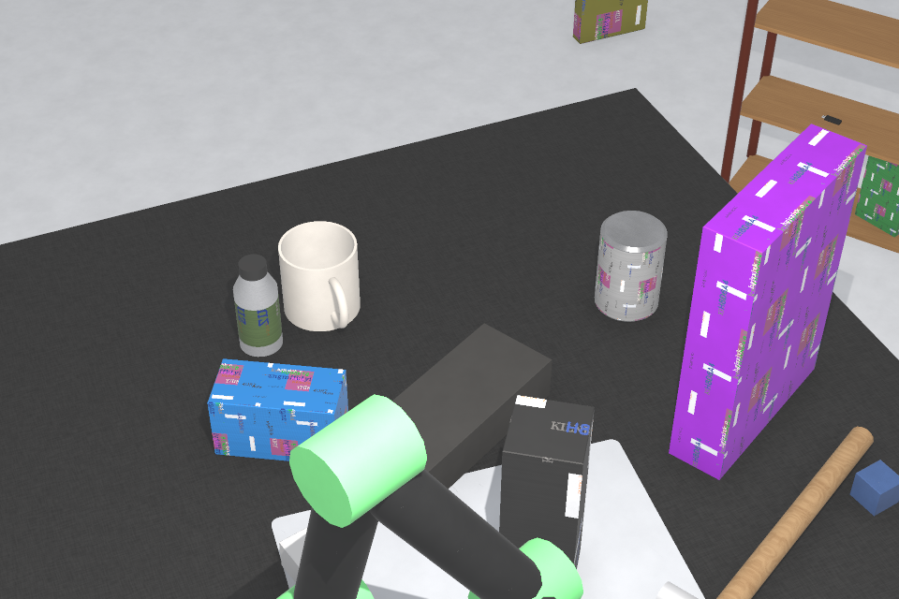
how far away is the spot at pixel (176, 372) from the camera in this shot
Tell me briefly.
Close to 158 centimetres.
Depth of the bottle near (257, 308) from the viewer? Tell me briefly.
Approximately 156 centimetres.
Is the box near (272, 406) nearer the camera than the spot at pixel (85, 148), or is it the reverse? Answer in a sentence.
The nearer one is the box near (272, 406).
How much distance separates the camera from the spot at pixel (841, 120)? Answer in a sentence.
The spot at pixel (841, 120) sits about 279 centimetres away.
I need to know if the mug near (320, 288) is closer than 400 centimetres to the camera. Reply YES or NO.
YES.
